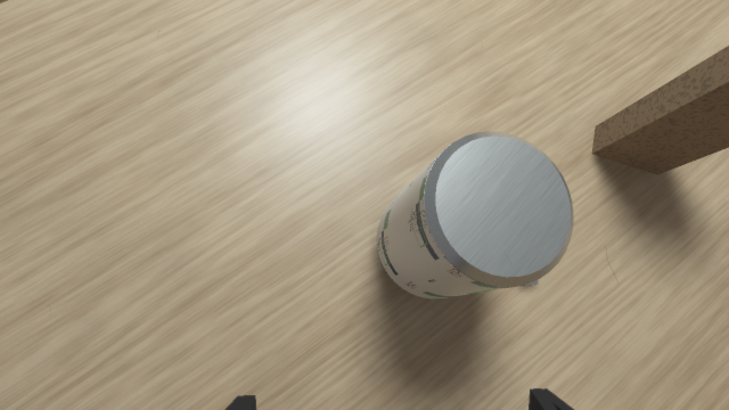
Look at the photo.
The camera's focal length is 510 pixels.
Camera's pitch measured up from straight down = 17 deg
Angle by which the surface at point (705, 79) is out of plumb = 0 deg
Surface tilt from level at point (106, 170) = 0 deg
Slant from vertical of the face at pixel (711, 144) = 0 deg
